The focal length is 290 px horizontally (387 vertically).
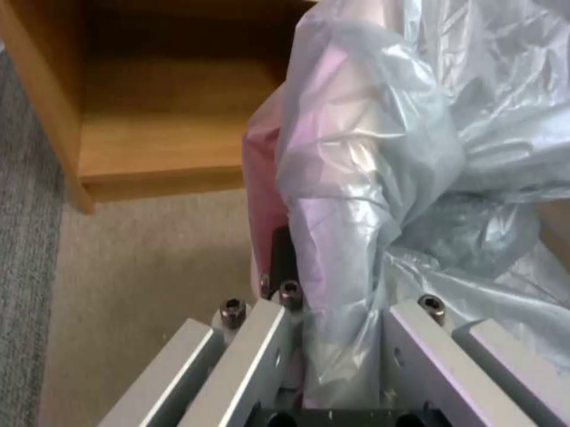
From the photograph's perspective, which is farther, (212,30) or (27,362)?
(212,30)

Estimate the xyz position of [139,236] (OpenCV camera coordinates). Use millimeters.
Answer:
(-229, 27, 459)

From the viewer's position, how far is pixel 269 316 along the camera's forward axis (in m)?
0.088

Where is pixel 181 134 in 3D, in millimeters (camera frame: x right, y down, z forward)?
(-166, -95, 472)

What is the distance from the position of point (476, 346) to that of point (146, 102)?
0.518 m

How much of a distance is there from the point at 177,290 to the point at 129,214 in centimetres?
12.6

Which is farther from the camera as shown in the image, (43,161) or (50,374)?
(43,161)

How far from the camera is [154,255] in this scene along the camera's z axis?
45.3cm

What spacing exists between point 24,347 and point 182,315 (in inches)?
7.46

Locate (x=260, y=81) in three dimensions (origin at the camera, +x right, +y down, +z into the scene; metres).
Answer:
(-0.047, -0.192, 0.569)

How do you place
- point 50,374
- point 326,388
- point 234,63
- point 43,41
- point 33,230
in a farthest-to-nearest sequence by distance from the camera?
point 234,63 > point 33,230 > point 50,374 > point 43,41 > point 326,388

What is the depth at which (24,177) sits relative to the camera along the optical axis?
453 mm

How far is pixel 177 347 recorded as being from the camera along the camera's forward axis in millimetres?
80

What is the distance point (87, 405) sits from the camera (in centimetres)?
35.8

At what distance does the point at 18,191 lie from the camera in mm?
442

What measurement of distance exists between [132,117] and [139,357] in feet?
0.898

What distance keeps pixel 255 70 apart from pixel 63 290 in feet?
1.387

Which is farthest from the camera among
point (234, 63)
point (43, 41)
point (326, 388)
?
point (234, 63)

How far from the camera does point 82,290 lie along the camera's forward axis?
41.0 cm

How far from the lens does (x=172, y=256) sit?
45.9 cm

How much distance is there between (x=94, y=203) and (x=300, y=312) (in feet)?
1.550

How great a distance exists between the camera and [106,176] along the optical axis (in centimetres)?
41.6

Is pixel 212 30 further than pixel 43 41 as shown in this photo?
Yes
